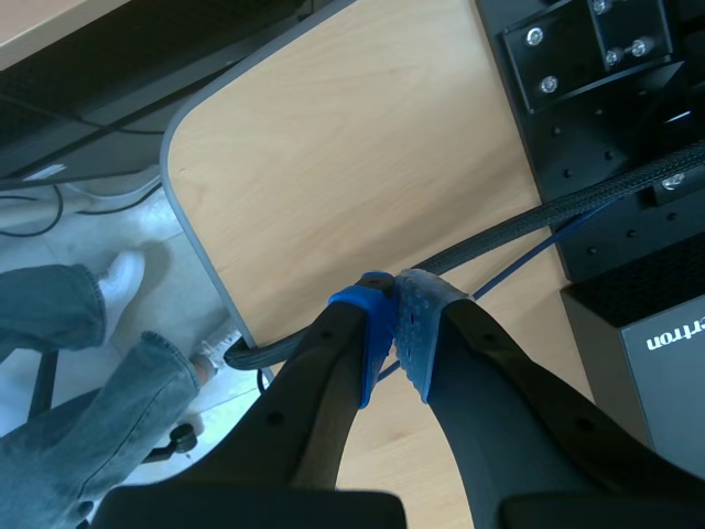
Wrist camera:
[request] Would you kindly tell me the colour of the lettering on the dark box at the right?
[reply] White
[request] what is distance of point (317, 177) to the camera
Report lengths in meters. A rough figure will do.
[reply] 0.30
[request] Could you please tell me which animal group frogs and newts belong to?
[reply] Amphibians
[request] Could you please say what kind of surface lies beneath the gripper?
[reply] A light wooden tabletop
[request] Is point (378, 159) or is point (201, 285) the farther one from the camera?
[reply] point (201, 285)
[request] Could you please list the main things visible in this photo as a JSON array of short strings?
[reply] ["gripper jaws", "wooden tabletop", "thick black cable", "thin blue cable", "black metal plate with bolts", "dark box with white lettering", "person's legs in jeans", "shoes", "floor"]
